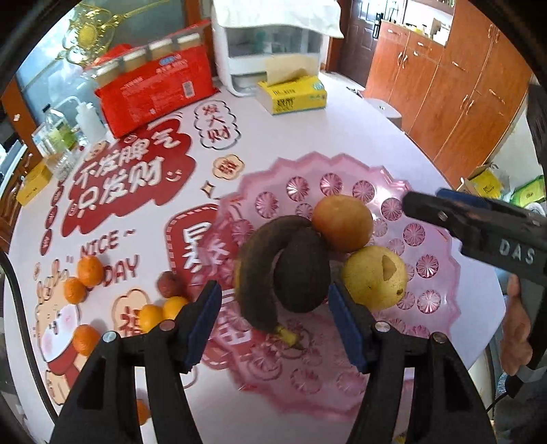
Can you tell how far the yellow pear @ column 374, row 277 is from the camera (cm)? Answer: 17.4cm
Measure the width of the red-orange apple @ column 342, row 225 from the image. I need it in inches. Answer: 2.6in
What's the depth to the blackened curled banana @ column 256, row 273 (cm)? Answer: 17.8cm
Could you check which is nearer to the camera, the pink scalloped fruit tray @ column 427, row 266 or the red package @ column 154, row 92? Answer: the pink scalloped fruit tray
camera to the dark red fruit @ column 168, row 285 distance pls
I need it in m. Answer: 0.208m
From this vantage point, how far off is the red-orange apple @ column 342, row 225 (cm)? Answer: 19.4cm
